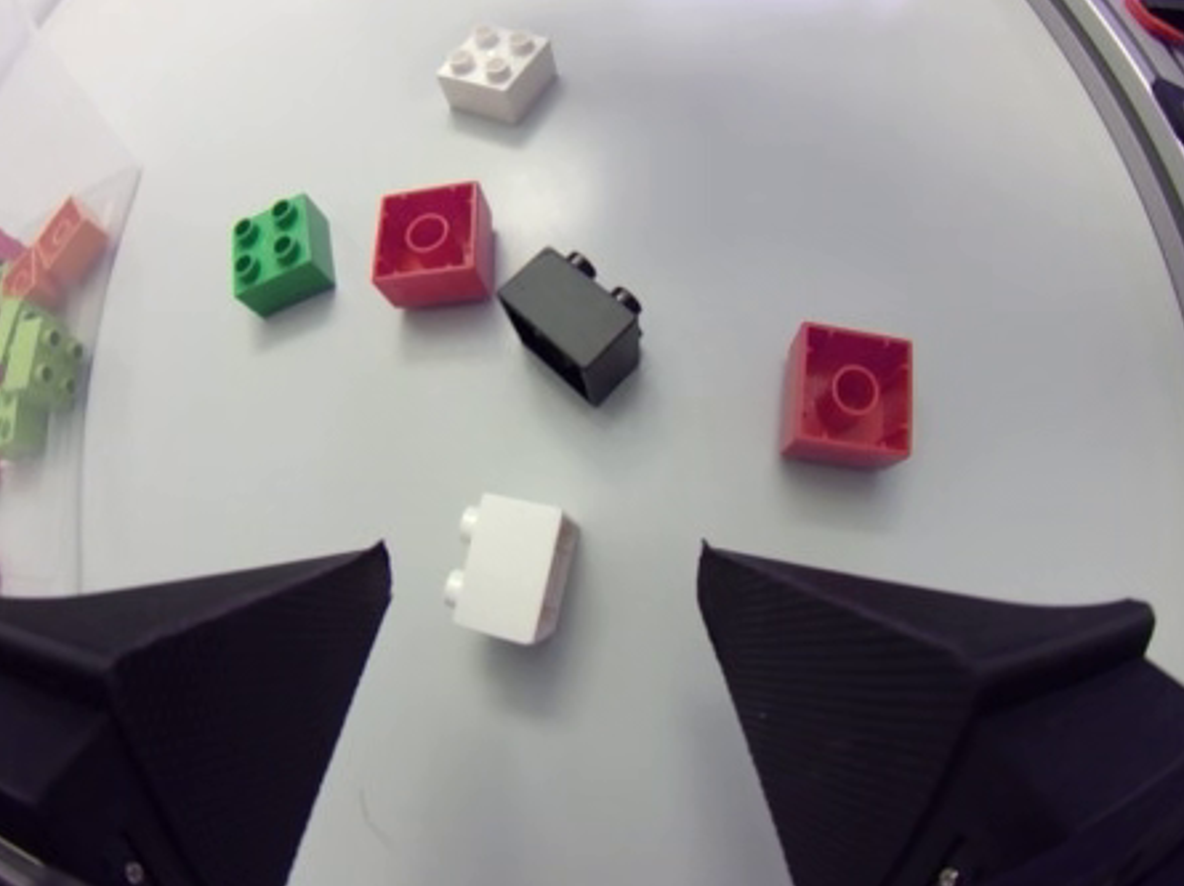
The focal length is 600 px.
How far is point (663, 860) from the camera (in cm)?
13.0
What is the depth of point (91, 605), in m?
0.052
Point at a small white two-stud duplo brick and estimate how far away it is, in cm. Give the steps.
Position in the image: (517, 568)
Edge pixels: (494, 636), (526, 502)
Size in the image = sqrt((526 - 494)^2 + (636 - 502)^2) = 138 px
Physical size ≈ 3.2 cm
Depth = focal length * physical size / size in the image = 600 * 3.2 / 138 = 13.9 cm
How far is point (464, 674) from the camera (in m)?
0.155
